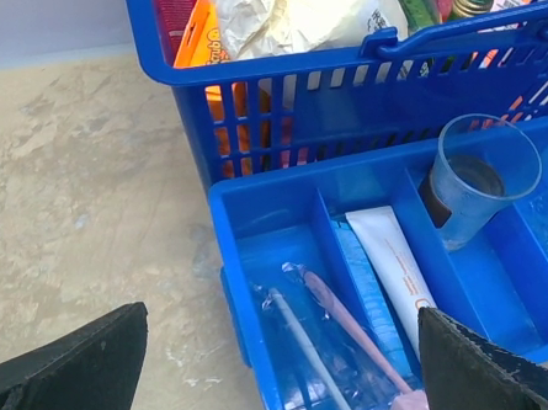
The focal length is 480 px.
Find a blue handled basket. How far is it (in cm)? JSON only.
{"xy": [366, 97], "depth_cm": 34.2}
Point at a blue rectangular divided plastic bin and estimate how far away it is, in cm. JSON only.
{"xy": [500, 283], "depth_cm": 44.3}
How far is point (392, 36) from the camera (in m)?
0.278
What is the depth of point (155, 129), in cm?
48.9
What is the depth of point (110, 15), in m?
0.520
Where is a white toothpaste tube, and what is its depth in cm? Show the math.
Position in the image: (377, 228)
Edge pixels: (383, 285), (418, 267)
Size in the image = √((418 − 383)² + (285 − 267)²) = 39 px
Actual size ≈ 3.5 cm
Distance = focal length × actual size ÷ size in the image = 480 × 3.5 ÷ 39 = 43.1 cm
